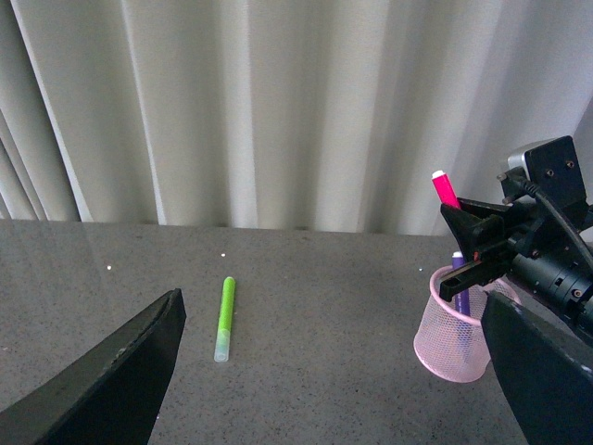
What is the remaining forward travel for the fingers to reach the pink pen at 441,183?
roughly 8.0 in
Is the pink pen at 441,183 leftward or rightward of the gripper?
right
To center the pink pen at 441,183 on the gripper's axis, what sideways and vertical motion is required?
right by 4.4 in and down by 2.0 in
